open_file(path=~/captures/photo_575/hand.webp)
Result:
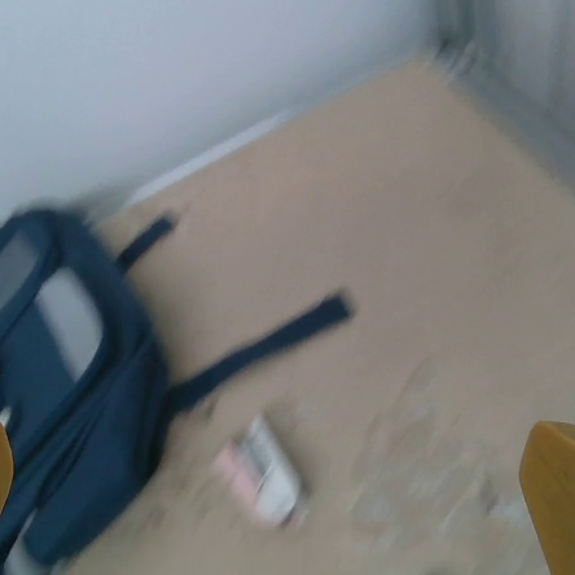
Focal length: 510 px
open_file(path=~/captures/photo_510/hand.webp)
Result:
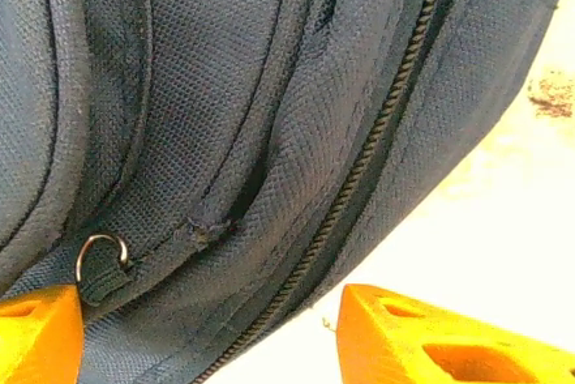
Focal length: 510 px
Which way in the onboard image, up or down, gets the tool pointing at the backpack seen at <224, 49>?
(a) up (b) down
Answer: a
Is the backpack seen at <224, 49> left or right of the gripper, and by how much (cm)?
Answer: Right by 0.1 centimeters.
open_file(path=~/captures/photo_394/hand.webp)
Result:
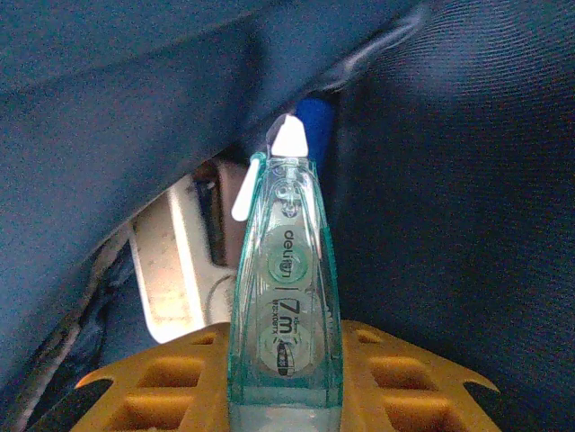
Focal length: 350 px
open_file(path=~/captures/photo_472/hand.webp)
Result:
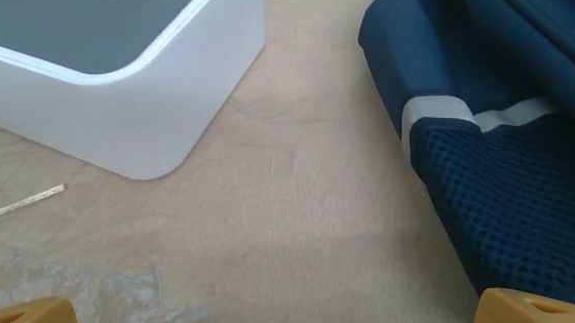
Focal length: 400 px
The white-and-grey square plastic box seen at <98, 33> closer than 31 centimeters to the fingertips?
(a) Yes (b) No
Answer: a
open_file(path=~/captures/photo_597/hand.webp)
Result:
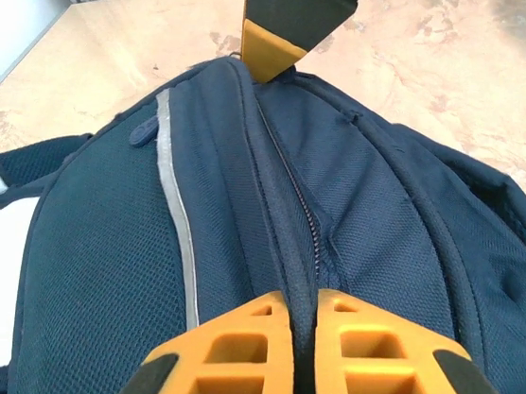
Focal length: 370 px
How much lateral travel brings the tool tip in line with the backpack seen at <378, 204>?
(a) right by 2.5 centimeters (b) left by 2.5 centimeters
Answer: a
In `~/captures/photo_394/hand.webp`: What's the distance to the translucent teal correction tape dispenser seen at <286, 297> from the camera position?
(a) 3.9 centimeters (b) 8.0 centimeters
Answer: b
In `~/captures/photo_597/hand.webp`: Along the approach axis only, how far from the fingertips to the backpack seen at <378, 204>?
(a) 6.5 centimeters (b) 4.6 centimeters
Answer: b
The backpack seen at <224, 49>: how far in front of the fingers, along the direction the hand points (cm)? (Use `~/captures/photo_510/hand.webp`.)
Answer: 1.8 centimeters.
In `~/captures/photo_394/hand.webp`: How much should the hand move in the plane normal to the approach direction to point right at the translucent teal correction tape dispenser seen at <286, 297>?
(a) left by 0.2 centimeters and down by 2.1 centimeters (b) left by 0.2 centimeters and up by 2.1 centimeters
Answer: b
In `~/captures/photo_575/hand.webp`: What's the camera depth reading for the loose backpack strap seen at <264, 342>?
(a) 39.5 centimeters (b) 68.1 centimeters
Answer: a
